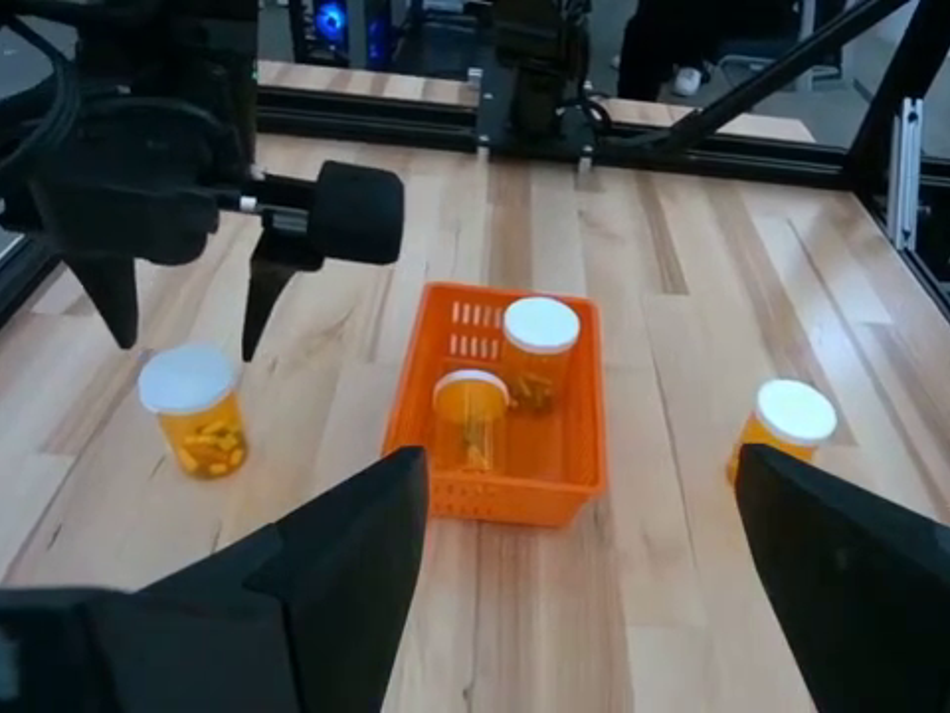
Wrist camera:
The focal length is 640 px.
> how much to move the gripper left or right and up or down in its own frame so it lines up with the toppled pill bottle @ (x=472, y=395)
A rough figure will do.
left by 5 centimetres, down by 9 centimetres
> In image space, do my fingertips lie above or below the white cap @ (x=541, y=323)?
below
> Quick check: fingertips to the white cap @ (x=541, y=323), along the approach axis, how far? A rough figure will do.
~27 centimetres
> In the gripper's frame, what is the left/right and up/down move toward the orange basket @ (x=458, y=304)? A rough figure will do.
left by 6 centimetres, down by 5 centimetres
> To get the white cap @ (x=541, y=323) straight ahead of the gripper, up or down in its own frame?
down
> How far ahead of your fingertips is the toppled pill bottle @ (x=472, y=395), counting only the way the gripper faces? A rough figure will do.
~25 centimetres
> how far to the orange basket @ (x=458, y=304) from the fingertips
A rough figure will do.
~32 centimetres
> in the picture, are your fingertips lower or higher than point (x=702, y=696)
higher
